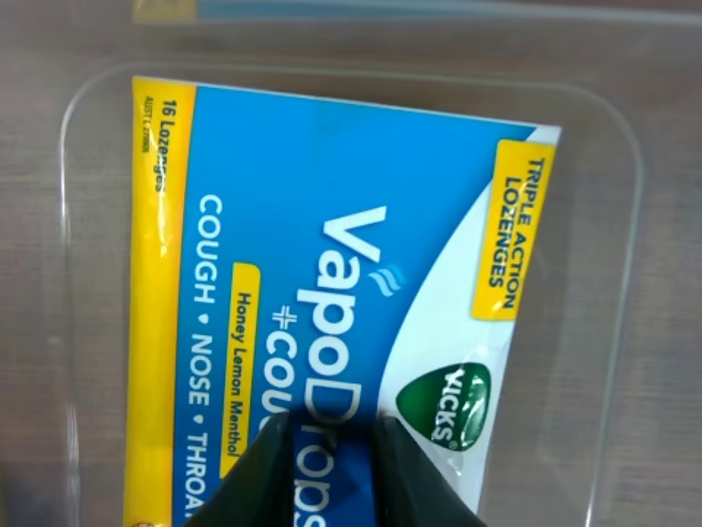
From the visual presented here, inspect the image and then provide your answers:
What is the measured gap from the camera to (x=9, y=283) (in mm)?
172

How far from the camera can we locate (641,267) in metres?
0.173

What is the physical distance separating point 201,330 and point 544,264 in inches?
5.04

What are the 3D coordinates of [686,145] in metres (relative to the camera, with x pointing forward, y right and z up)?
(0.166, 0.117, 0.041)

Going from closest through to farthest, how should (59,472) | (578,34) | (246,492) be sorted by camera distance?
1. (246,492)
2. (578,34)
3. (59,472)

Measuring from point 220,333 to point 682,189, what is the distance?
0.167 m

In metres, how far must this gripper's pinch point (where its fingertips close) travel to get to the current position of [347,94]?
0.114

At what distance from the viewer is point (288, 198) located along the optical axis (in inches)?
3.52

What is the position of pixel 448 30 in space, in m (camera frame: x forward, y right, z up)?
(0.159, 0.033, 0.078)

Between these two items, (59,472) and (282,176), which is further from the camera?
(59,472)

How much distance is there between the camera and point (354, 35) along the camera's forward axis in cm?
15.9

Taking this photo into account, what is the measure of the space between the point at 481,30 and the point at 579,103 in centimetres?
4.2

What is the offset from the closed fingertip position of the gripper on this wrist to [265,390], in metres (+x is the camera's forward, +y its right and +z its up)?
(0.000, -0.016, 0.009)

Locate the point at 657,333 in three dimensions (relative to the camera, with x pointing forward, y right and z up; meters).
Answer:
(0.178, 0.114, -0.026)

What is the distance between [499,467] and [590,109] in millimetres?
137

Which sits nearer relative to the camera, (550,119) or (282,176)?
(282,176)

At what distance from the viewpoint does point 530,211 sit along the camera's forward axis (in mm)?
92

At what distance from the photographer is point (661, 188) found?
0.168 metres

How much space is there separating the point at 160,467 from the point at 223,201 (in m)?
0.058

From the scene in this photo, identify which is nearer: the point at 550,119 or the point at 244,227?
the point at 244,227

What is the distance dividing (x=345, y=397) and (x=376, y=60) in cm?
11.6

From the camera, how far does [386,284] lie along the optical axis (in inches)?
3.60

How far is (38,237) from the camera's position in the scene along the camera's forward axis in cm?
16.9

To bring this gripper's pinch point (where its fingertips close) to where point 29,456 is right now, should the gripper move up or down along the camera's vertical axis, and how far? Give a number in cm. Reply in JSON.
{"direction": "down", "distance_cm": 4.1}

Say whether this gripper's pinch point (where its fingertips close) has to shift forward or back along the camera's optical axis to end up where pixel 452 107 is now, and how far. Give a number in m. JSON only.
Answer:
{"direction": "forward", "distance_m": 0.068}

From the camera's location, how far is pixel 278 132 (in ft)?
0.290

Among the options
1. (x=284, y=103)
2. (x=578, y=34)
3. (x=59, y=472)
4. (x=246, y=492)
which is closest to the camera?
(x=246, y=492)
